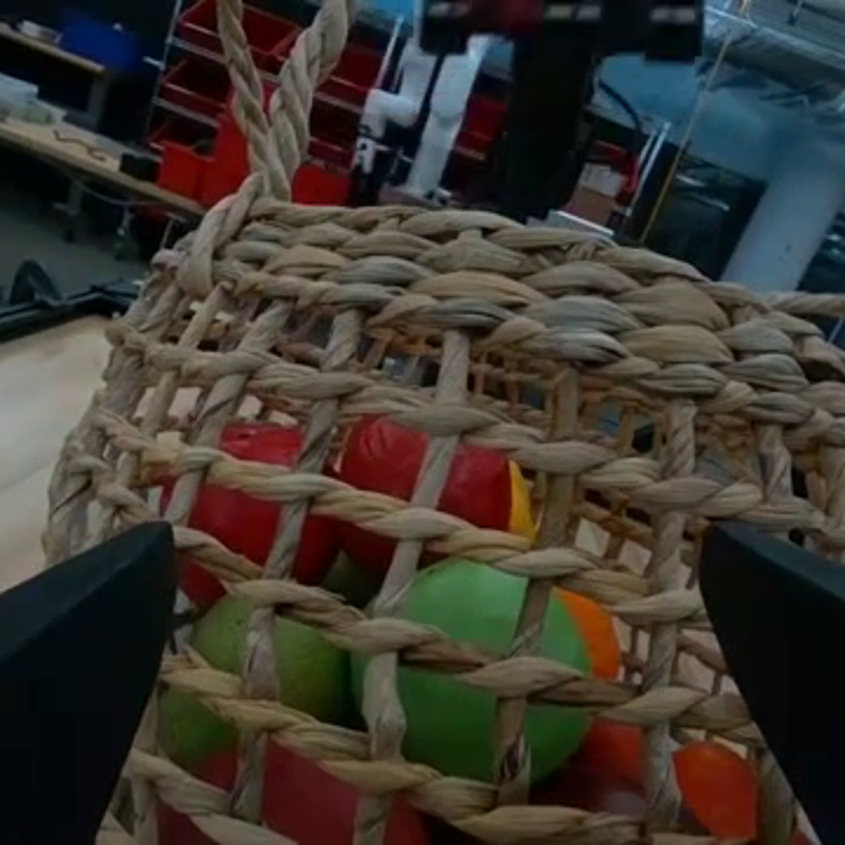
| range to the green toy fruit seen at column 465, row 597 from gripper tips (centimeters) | 5 |
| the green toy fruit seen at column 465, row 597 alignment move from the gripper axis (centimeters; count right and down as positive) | 1, 3 |
